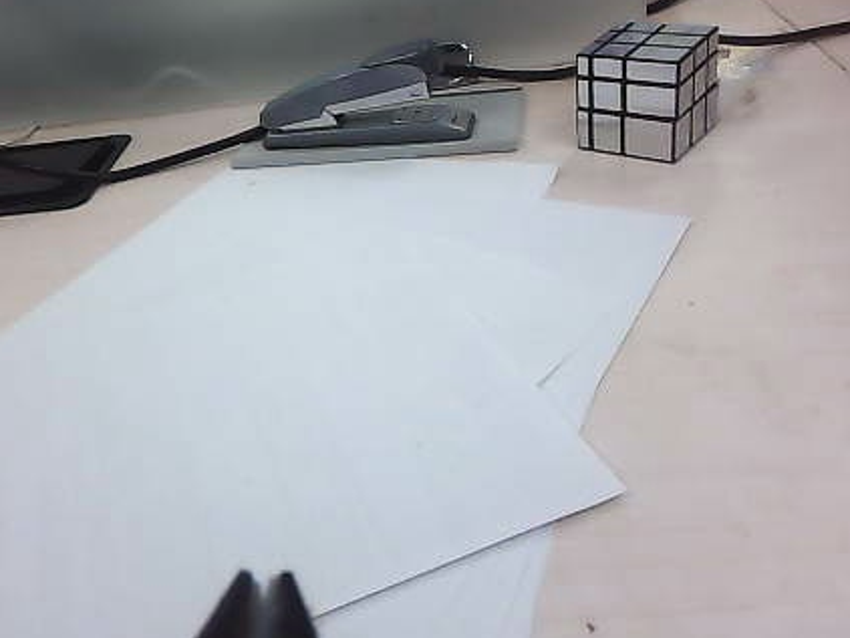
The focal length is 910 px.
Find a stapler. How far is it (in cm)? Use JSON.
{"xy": [373, 101], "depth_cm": 56.8}
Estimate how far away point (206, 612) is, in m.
0.28
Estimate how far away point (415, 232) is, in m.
0.47
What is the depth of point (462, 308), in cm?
40.5
